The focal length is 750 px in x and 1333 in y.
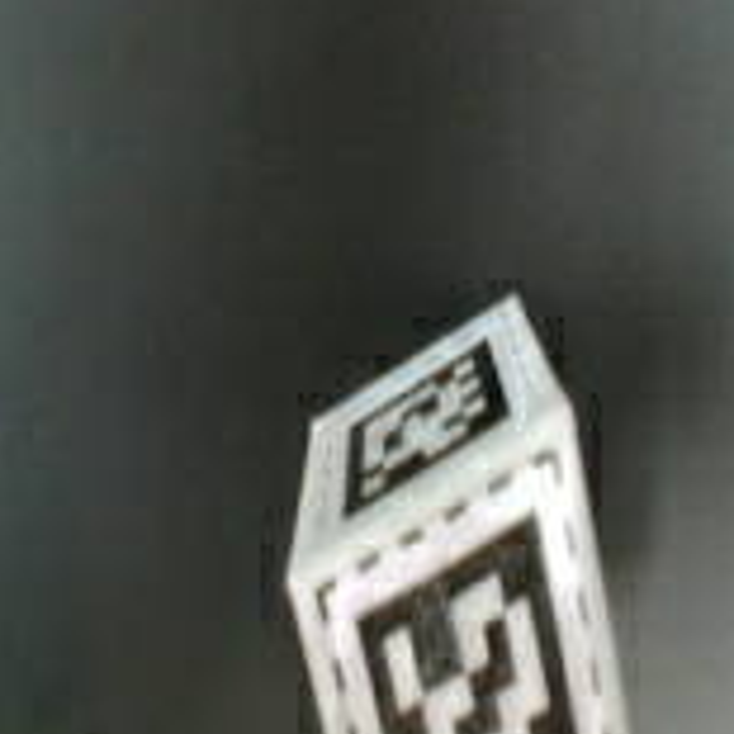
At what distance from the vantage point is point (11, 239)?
0.103m

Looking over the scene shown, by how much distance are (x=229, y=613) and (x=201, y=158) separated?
37 mm

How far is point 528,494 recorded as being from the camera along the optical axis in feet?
0.245

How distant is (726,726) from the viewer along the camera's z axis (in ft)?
0.365

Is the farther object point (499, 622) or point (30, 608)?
point (30, 608)

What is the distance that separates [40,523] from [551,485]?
7.4cm

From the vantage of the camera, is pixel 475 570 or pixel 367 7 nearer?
pixel 475 570

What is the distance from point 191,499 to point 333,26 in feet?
0.139

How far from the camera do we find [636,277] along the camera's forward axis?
0.102 meters

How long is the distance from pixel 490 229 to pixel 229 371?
1.48 inches

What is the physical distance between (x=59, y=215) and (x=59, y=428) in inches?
0.67

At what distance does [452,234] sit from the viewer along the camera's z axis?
0.101 meters

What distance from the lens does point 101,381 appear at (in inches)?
4.15

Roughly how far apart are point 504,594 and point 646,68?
0.153ft

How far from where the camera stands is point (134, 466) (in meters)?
0.107

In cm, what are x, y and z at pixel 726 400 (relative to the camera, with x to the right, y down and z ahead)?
(5.0, 0.3, 10.4)

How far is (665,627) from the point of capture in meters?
0.109

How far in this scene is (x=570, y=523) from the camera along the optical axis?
0.075 meters

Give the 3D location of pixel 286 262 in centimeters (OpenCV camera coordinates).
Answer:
(-1.1, -0.8, 10.2)

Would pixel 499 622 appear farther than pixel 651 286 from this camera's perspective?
No

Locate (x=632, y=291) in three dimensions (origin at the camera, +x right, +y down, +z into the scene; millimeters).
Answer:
(36, -6, 102)
